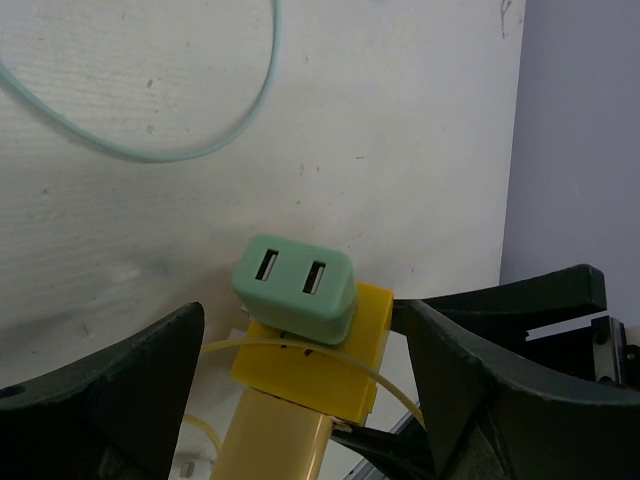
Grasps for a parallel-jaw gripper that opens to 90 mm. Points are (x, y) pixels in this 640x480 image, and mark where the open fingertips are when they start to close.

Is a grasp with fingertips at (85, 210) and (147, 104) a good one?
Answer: No

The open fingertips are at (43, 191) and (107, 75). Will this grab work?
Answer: Yes

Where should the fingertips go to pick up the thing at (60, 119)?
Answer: [[58, 162], [91, 100]]

